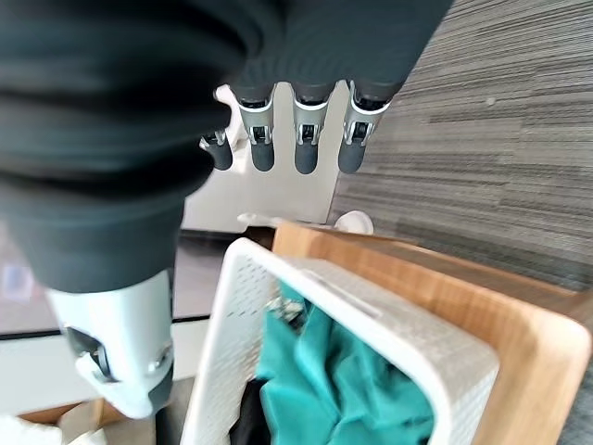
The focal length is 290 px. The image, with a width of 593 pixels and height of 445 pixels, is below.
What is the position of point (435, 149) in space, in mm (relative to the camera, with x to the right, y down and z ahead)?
(372, -207, 705)

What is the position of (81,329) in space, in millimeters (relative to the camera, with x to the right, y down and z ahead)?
(-45, 21, 67)

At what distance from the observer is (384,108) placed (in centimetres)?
13.1

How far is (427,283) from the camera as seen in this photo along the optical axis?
273 mm

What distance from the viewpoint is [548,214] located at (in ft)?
1.744

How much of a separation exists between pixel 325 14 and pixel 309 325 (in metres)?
0.235

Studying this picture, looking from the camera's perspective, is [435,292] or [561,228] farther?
[561,228]

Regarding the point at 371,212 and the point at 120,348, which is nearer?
the point at 120,348

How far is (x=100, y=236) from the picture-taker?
58 millimetres

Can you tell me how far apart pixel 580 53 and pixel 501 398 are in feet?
2.121

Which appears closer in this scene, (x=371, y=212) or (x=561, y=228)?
(x=561, y=228)

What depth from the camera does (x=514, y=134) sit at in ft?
1.911

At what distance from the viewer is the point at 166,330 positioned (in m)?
0.079

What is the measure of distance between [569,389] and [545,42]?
668 millimetres

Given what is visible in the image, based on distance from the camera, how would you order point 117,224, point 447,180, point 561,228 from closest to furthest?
point 117,224, point 561,228, point 447,180

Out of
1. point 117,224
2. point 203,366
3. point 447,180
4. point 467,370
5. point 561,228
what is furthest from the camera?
point 447,180

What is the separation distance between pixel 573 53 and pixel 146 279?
796mm

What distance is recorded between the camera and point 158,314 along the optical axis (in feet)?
0.243

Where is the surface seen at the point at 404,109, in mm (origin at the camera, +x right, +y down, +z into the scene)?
(328, -334, 780)

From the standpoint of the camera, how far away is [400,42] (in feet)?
0.250

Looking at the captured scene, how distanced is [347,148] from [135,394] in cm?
14.3

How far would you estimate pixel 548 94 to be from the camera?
21.44 inches

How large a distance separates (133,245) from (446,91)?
0.836m
